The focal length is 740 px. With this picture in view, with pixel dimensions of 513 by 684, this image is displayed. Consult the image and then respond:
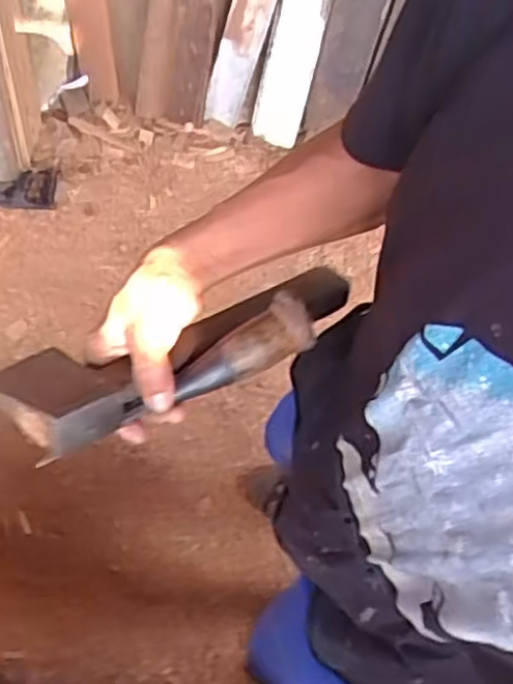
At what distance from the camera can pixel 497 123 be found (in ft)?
0.948

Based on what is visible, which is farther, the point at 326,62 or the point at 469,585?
the point at 326,62

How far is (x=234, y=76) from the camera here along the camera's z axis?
158.6 cm

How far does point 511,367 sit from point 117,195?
1.375m

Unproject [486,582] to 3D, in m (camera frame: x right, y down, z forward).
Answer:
(0.105, 0.111, 0.360)

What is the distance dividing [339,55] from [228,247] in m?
1.105

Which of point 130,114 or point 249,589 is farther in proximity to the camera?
point 130,114

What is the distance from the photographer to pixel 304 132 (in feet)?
5.543

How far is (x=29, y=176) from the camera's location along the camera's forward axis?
1.542m

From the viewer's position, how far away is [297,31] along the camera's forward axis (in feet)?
5.094

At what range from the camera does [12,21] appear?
1.434 meters

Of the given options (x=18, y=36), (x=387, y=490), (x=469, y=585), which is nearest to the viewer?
(x=469, y=585)

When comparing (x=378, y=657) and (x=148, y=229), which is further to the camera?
(x=148, y=229)

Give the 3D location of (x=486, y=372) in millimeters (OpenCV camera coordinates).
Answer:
(94, 12, 318)

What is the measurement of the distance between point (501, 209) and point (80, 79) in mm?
1578

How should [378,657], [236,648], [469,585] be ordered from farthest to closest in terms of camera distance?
[236,648] → [378,657] → [469,585]

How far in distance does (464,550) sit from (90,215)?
4.333ft

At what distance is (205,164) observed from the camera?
5.323 ft

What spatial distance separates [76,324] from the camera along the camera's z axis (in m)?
1.489

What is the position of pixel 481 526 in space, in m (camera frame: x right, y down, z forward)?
(0.103, 0.085, 0.358)

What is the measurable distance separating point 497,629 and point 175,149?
55.75 inches

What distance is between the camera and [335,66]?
1.543 m

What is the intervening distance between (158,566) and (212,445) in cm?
24.7
